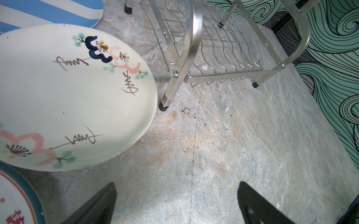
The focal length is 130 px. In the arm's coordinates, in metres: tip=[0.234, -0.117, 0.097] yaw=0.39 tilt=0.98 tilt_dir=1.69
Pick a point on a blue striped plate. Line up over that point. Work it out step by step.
Blue striped plate: at (38, 11)
Where the gripper would land: (150, 185)
Error right in the picture ≈ -0.196 m
Error up in the picture ≈ 0.229 m
Picture right, in the arm's axes = (cos(yaw), sin(yaw)) = (cos(0.39), sin(0.39)) = (0.925, 0.380)
Picture up, in the arm's axes = (-sin(yaw), cos(yaw)) = (-0.380, 0.925)
Move = error right × picture right + error up × picture up = -0.196 × (0.925, 0.380) + 0.229 × (-0.380, 0.925) = (-0.268, 0.137) m
Target = tip + move = (0.234, -0.117) + (-0.268, 0.137) = (-0.034, 0.020) m
Length of the move = √((-0.268)² + 0.137²) = 0.301 m
Lined up before the move (within 0.02 m)? 0.301 ≥ 0.02, so no
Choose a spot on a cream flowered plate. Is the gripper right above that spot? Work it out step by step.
Cream flowered plate: at (68, 101)
Where the gripper would land: (150, 185)
Error right in the picture ≈ -0.118 m
Error up in the picture ≈ 0.094 m
Picture right, in the arm's axes = (cos(yaw), sin(yaw)) = (cos(0.39), sin(0.39)) = (0.925, 0.380)
Picture up, in the arm's axes = (-sin(yaw), cos(yaw)) = (-0.380, 0.925)
Move = error right × picture right + error up × picture up = -0.118 × (0.925, 0.380) + 0.094 × (-0.380, 0.925) = (-0.145, 0.042) m
Target = tip + move = (0.234, -0.117) + (-0.145, 0.042) = (0.089, -0.075) m
Length of the move = √((-0.145)² + 0.042²) = 0.151 m
Lined up (within 0.02 m)? 0.151 ≥ 0.02, so no
